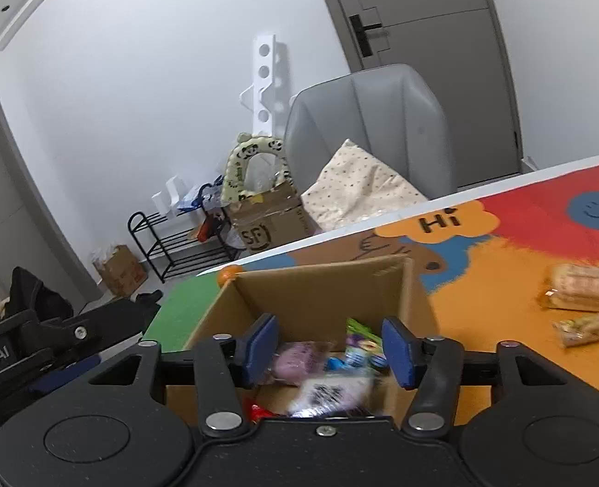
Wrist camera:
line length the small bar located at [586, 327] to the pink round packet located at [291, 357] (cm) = 25
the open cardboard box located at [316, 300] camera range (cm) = 27
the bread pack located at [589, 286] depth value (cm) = 21
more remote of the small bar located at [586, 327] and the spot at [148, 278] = spot at [148, 278]
